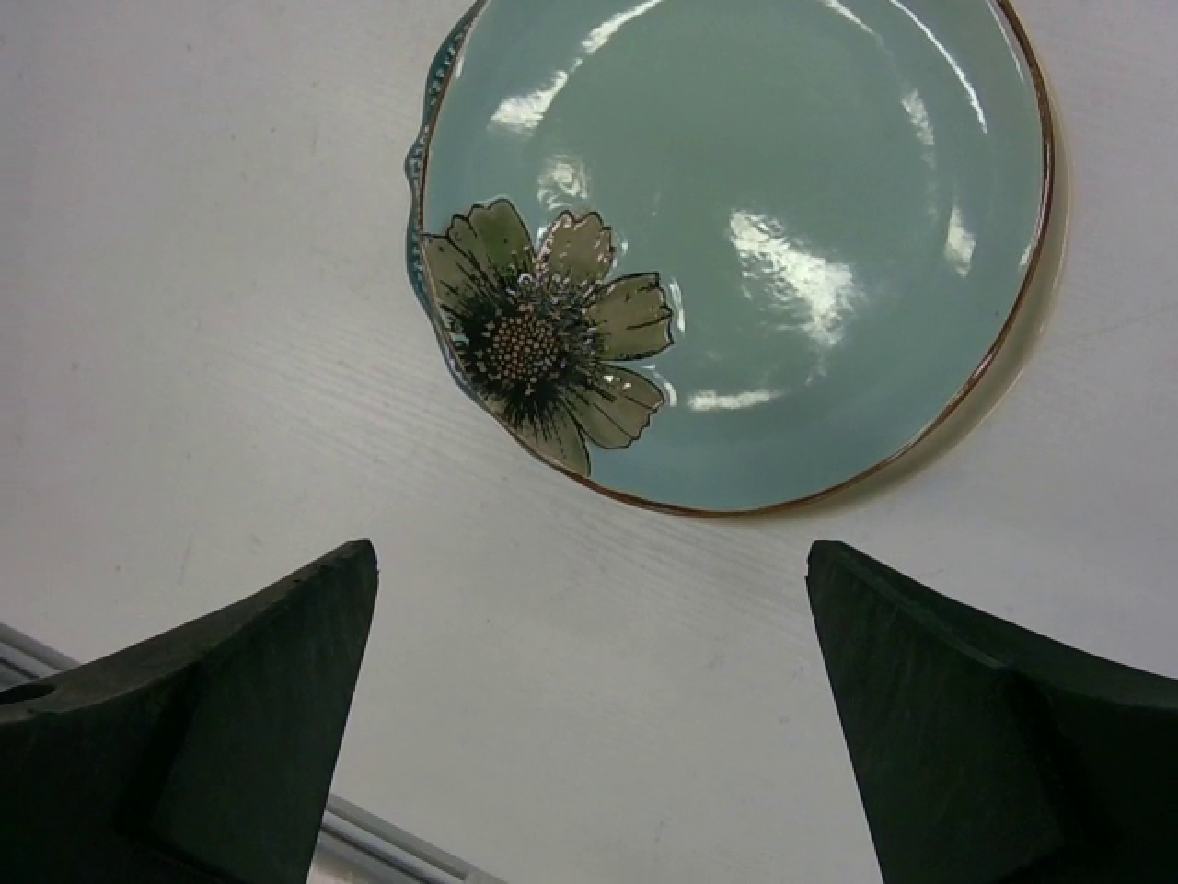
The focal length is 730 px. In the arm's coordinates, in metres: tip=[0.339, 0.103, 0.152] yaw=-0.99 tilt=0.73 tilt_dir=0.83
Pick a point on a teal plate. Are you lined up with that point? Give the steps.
Teal plate: at (726, 240)
Where the gripper would land if lowered vertically: (654, 476)
Gap right in the picture ≈ 0.022 m
Gap up in the picture ≈ 0.078 m
Picture right, in the arm's axes = (cos(yaw), sin(yaw)) = (cos(-0.99), sin(-0.99)) = (0.549, -0.836)
Picture up, in the arm's axes = (-sin(yaw), cos(yaw)) = (0.836, 0.549)
Move = gap right · picture right + gap up · picture up = 0.022 · (0.549, -0.836) + 0.078 · (0.836, 0.549) = (0.077, 0.024) m
New position = tip + move = (0.339, 0.103) + (0.077, 0.024) = (0.416, 0.127) m
Distance to move = √(0.077² + 0.024²) = 0.081 m
Lined up (within 0.02 m)? 0.081 ≥ 0.02, so no
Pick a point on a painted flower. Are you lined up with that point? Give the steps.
Painted flower: at (538, 321)
Where the gripper would land if lowered vertically: (654, 476)
Gap right in the picture ≈ -0.043 m
Gap up in the picture ≈ 0.052 m
Picture right, in the arm's axes = (cos(yaw), sin(yaw)) = (cos(-0.99), sin(-0.99)) = (0.549, -0.836)
Picture up, in the arm's axes = (-sin(yaw), cos(yaw)) = (0.836, 0.549)
Move = gap right · picture right + gap up · picture up = -0.043 · (0.549, -0.836) + 0.052 · (0.836, 0.549) = (0.020, 0.064) m
New position = tip + move = (0.339, 0.103) + (0.020, 0.064) = (0.359, 0.167) m
Distance to move = √(0.020² + 0.064²) = 0.067 m
Lined up (within 0.02 m)? 0.067 ≥ 0.02, so no
